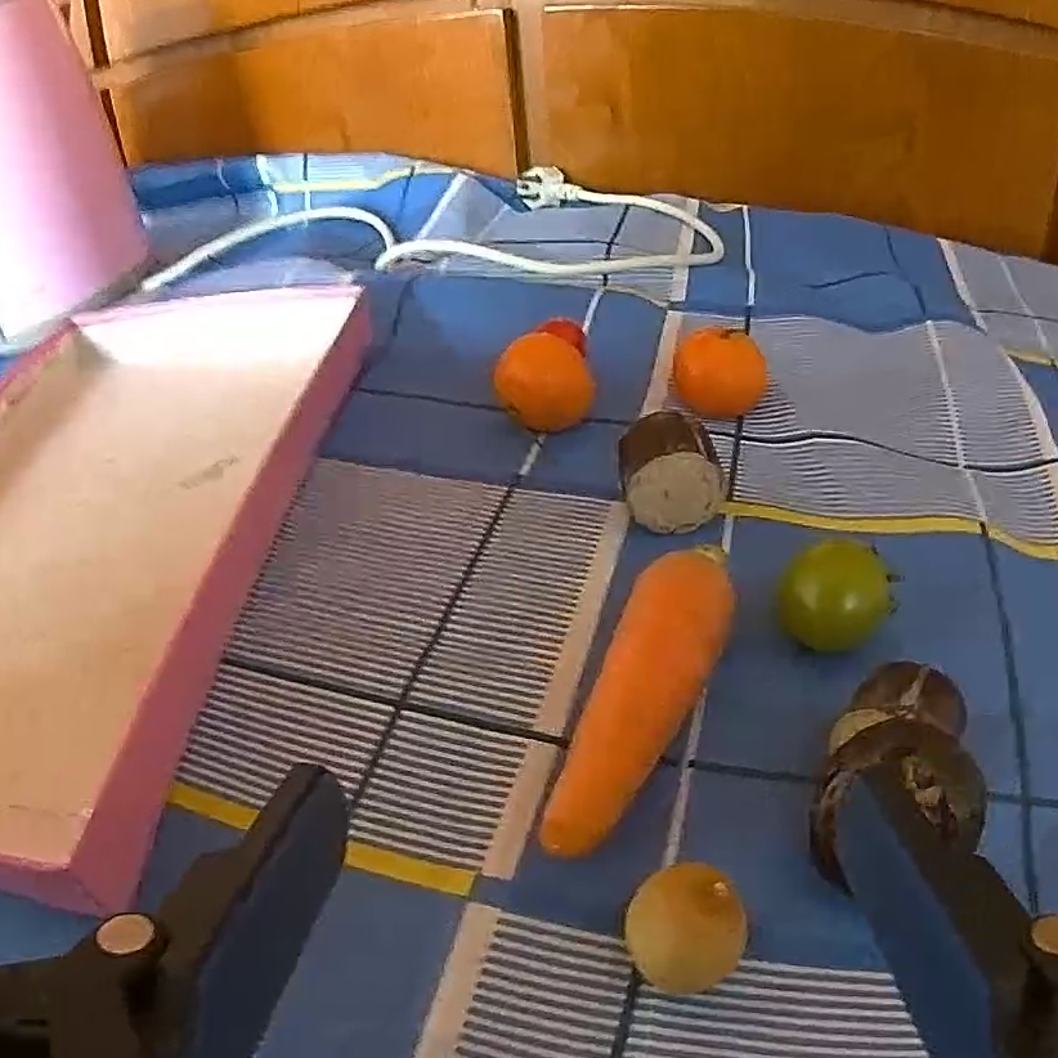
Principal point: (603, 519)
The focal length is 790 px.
[request] Suppose the camera sits at the origin with axes x right, y down, z forward. Where, in centimetres, is the carrot?
[reply] 2.1, 1.6, 20.1
